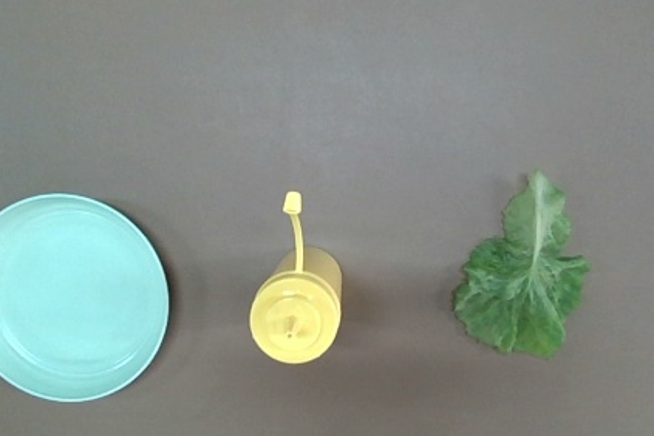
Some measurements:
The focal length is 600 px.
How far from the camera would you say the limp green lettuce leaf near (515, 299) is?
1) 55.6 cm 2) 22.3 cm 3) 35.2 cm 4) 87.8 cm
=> 1) 55.6 cm
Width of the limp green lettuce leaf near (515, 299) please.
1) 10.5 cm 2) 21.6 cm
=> 1) 10.5 cm
